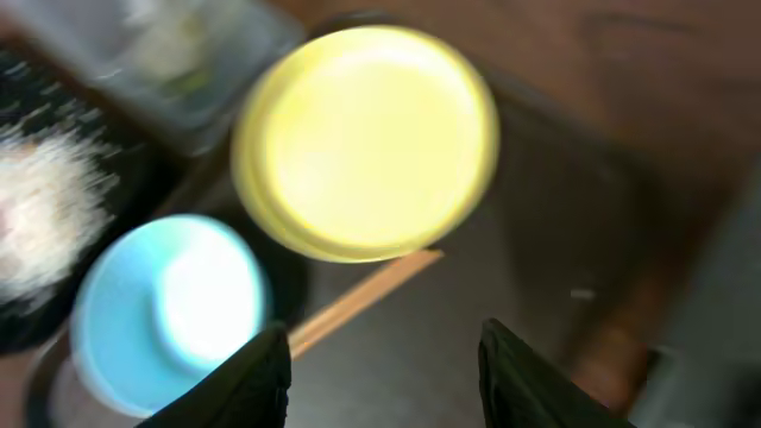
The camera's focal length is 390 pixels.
Input: How far apart are the fingertips and the round yellow plate at pixel 365,136 in cm?
Output: 22.8
